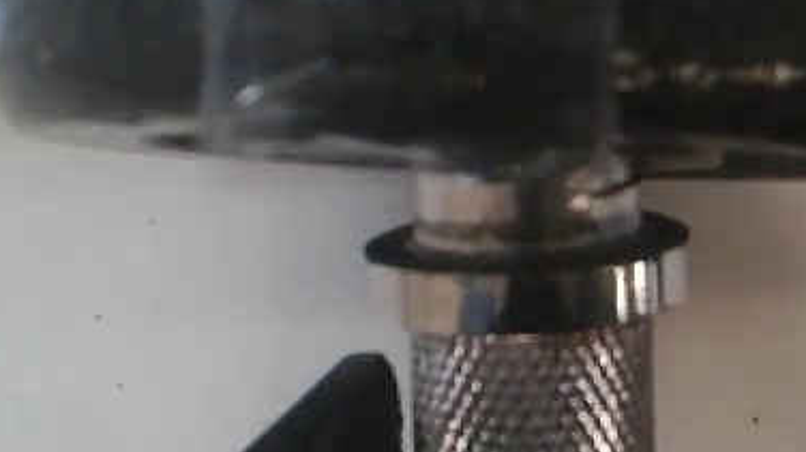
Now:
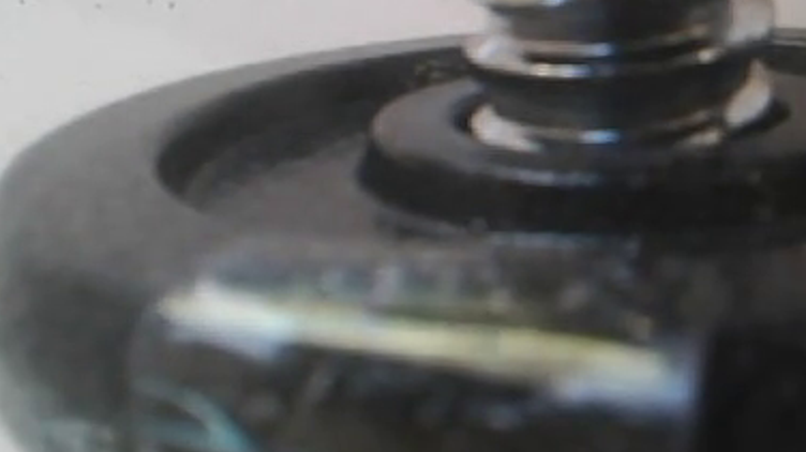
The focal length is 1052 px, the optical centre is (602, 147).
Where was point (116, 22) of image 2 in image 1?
out of view
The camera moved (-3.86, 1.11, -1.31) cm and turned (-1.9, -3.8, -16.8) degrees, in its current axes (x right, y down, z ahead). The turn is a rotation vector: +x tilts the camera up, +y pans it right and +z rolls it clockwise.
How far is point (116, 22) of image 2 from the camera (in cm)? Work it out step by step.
Match in image 1: out of view, so can't triangulate
Depth: about 17.7 cm
